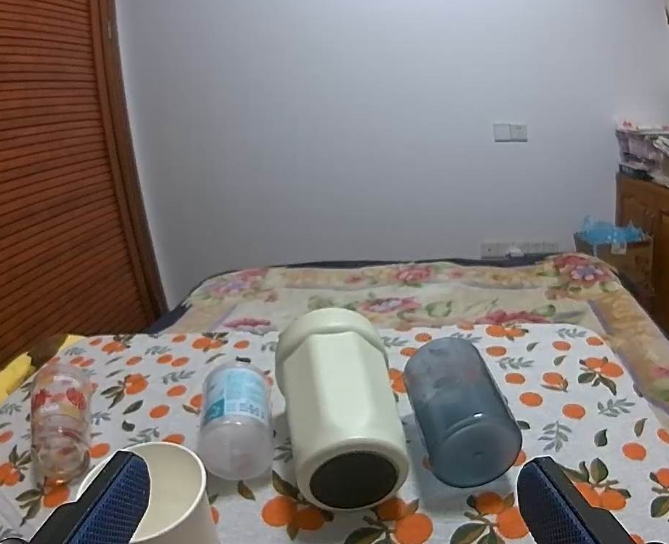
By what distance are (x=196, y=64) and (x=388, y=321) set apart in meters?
1.78

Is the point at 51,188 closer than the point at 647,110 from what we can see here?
Yes

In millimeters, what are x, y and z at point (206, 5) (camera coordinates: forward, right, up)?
(1980, -652, 1415)

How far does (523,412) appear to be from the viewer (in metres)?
0.33

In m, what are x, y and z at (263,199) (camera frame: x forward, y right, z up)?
(2.296, -0.366, 0.380)

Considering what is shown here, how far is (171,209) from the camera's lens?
237.1 centimetres

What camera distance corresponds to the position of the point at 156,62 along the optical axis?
6.910 feet

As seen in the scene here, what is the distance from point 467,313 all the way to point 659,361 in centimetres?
51.4

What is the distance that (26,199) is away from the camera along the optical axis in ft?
2.96

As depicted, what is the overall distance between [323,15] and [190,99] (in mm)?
805

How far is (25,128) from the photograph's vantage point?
0.89 meters

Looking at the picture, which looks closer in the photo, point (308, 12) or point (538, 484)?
point (538, 484)

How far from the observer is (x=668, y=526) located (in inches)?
7.46

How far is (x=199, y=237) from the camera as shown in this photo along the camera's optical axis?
2.41m

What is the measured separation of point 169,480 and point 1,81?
1.09 meters

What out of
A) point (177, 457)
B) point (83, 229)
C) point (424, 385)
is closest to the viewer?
point (177, 457)

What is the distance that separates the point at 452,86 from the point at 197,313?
158.0 centimetres

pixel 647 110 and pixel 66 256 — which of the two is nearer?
pixel 66 256

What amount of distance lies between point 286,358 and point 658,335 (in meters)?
0.97

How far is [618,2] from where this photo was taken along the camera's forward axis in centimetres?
167.5

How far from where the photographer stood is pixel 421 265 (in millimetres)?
1499

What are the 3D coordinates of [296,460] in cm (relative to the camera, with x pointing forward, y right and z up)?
(24.1, -2.2, -10.8)

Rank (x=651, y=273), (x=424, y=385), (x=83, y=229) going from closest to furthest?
(x=424, y=385) < (x=83, y=229) < (x=651, y=273)
